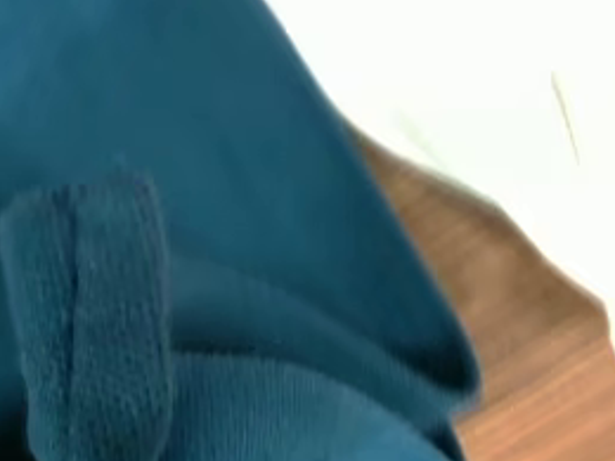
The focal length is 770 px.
the spot at pixel <417, 107> distance from lens (meters):
0.172
distance from camera to the spot at pixel <462, 320> (meters):
0.190
estimated 3D distance, the spot at pixel <143, 150> to the spot at pixel <462, 320> (meters):
0.084
the spot at pixel <419, 265> depth estimate (meters):
0.183
range to the spot at pixel <230, 299> (meters):
0.172
the spot at pixel <62, 15> distance to camera (meters):
0.163
d(the spot at pixel <230, 299>, the spot at pixel <500, 317>) (meters):
0.063
